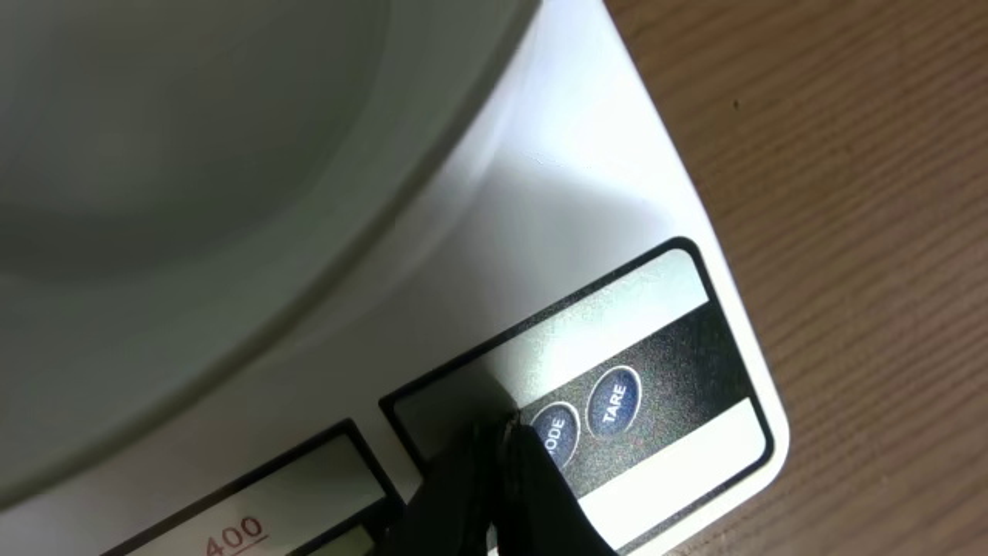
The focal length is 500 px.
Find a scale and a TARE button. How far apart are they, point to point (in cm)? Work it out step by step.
Scale: at (564, 317), depth ≈ 9.7 cm
TARE button: at (615, 396), depth ≈ 10.0 cm
Gap in the image plane ≈ 1.9 cm
Depth gap = 10.0 - 9.7 = 0.3 cm
Distance = sqrt(gap in the image plane^2 + depth gap^2) = sqrt(1.9^2 + 0.3^2) = 1.9 cm
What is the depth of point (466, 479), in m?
0.072
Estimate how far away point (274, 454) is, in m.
0.089
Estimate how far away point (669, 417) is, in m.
0.103
